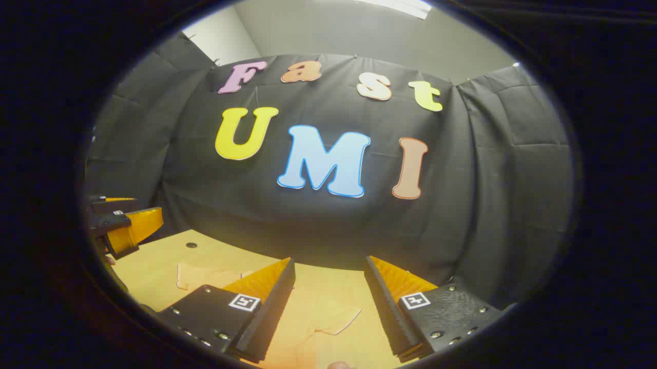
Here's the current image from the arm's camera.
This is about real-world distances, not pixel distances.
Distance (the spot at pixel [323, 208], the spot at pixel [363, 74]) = 33.8 inches
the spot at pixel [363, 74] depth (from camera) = 27.6 inches
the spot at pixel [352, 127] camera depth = 26.6 inches
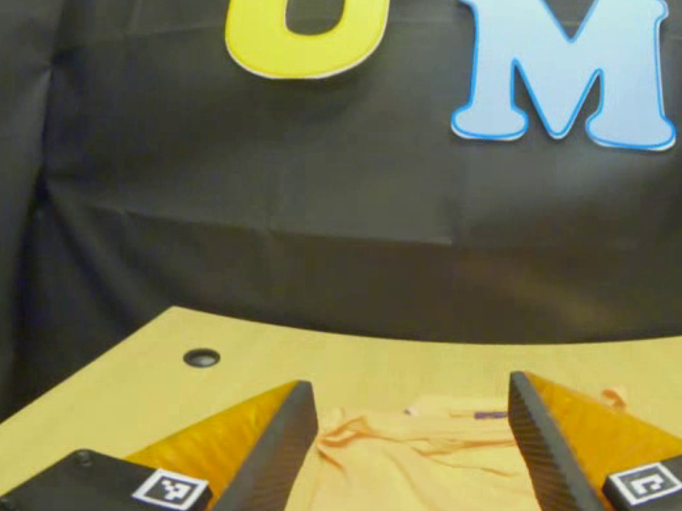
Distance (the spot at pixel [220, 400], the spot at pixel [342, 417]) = 6.5 inches
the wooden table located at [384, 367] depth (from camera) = 24.1 inches
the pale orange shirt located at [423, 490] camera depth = 14.5 inches
